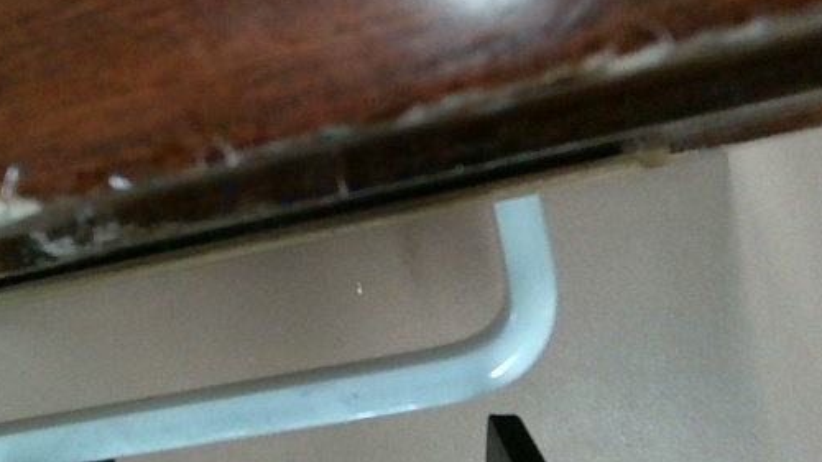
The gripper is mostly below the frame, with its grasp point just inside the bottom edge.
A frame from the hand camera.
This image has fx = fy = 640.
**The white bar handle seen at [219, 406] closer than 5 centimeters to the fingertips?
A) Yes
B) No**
B

